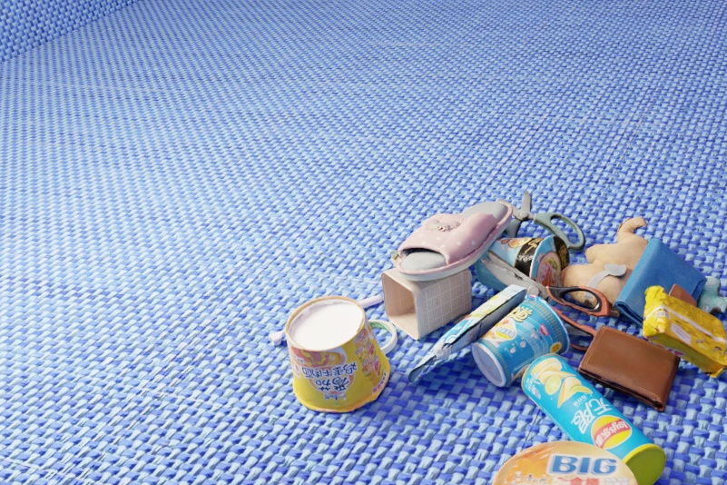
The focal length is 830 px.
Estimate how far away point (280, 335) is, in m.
1.284
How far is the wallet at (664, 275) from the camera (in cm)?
119.6
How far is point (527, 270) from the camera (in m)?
1.235
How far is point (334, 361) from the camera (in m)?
1.083
